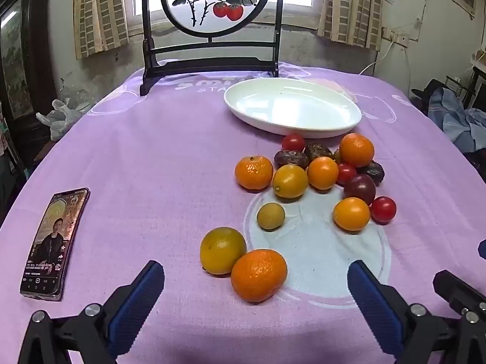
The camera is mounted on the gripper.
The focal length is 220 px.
To get the cherry tomato located at x=382, y=210 out of the picture by the longest sideways route, do I slide it left or right? Return JSON.
=> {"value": "left"}
To place a cup beside the yellow fruit located at x=222, y=246 on the side away from the cherry tomato located at x=382, y=210, should it go right or left of the yellow fruit located at x=222, y=246 in the image? Return JSON.
=> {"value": "left"}
